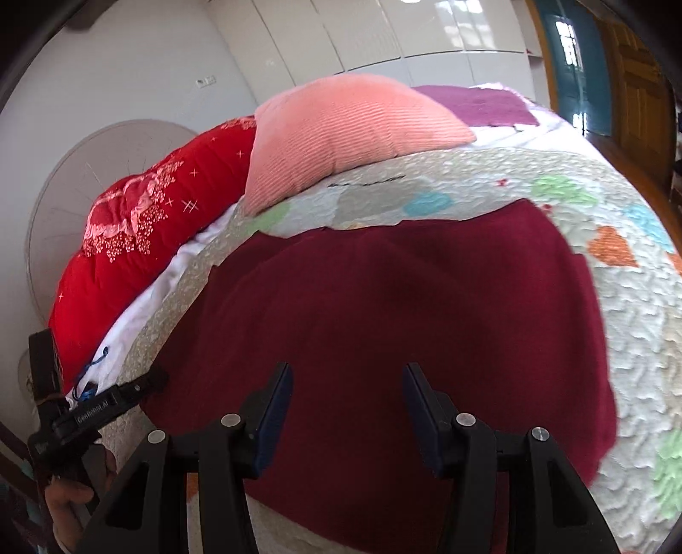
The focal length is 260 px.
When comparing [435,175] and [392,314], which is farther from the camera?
[435,175]

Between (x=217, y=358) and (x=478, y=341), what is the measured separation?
20.2 centimetres

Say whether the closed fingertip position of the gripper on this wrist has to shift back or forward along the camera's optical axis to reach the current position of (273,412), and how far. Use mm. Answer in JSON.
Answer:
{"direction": "back", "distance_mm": 42}

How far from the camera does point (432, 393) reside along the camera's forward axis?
0.092 metres

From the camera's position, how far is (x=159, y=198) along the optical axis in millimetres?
427

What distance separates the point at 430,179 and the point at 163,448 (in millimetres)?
372

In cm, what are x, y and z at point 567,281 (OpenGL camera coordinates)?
(16.6, 1.6, -14.0)

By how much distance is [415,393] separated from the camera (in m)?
0.097

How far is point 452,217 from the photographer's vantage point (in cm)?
24.6

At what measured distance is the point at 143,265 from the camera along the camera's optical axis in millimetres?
420

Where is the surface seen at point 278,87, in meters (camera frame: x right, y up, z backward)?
(-0.509, 1.727, -1.545)

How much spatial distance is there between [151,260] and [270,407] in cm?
51.7

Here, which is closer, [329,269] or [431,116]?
[329,269]

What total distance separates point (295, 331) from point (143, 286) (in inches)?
18.15

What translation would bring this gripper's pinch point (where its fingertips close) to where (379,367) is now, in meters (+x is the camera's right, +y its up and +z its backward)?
(0.022, -0.005, -0.032)

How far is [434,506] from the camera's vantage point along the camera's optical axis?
99 millimetres

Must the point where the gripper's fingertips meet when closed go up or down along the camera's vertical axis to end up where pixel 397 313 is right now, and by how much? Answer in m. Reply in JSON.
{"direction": "up", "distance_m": 0.029}

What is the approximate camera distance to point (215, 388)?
0.186 meters

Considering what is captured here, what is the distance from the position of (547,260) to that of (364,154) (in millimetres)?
332

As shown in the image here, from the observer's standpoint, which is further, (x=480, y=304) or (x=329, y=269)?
(x=329, y=269)

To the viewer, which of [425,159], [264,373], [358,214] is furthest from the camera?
[425,159]

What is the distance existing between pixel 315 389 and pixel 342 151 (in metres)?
0.365

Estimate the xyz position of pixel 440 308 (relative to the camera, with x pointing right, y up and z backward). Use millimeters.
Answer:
(66, -4, -170)

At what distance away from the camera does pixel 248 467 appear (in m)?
0.062

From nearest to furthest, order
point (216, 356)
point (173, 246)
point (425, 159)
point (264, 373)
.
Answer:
point (264, 373) < point (216, 356) < point (425, 159) < point (173, 246)

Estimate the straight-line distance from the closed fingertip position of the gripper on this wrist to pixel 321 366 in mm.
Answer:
48

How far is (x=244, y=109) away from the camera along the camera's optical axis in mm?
1612
